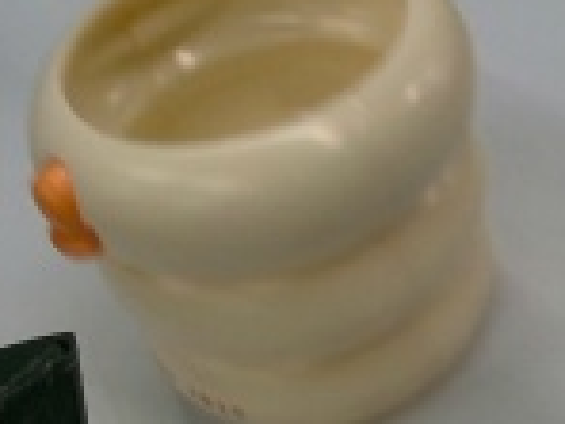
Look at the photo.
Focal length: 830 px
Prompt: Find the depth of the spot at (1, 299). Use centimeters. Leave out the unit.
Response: 29.4

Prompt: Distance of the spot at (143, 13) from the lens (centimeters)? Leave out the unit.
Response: 21.9

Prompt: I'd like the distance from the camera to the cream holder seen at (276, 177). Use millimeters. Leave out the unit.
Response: 161

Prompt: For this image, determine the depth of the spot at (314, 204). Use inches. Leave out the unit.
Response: 6.4

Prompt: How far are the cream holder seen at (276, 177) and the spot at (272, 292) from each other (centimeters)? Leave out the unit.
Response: 3.2

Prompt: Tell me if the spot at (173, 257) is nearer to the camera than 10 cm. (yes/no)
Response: No.

